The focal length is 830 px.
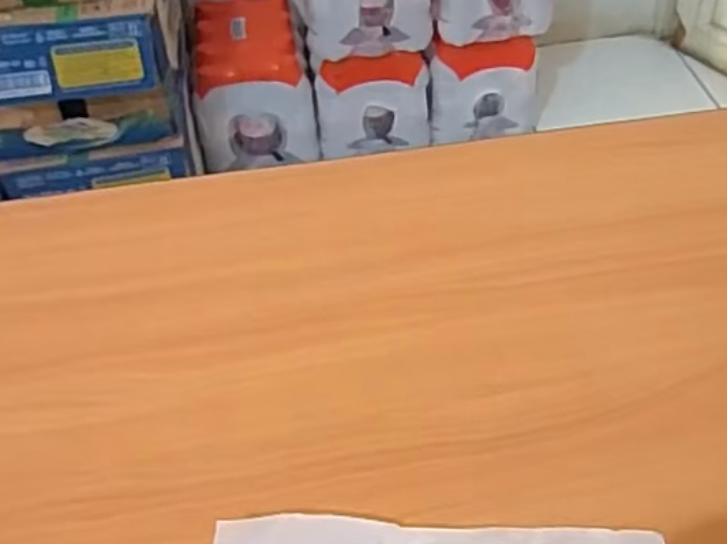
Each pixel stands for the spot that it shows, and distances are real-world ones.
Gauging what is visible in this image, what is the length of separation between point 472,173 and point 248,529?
239mm

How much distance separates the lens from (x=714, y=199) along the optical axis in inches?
19.07

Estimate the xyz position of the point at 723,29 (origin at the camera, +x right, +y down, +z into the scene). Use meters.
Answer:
(0.772, -0.517, 1.662)

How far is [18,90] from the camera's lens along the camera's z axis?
1.200m

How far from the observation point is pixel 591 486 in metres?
0.385

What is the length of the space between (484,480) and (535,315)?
93mm

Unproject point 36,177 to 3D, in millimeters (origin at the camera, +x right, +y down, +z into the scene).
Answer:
(-481, -147, 1298)

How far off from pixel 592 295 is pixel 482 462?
11.2cm

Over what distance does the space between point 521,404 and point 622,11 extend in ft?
5.255

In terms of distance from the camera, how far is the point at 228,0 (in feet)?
5.178

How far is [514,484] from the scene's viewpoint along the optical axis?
0.391 m

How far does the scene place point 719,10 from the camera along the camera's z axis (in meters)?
1.644

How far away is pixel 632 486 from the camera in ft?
1.251

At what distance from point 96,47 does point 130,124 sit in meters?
0.122

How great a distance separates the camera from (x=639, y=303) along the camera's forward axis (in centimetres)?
44.0

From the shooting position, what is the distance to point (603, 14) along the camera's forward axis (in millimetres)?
1793

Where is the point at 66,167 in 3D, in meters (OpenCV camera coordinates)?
(-0.437, -0.163, 1.290)
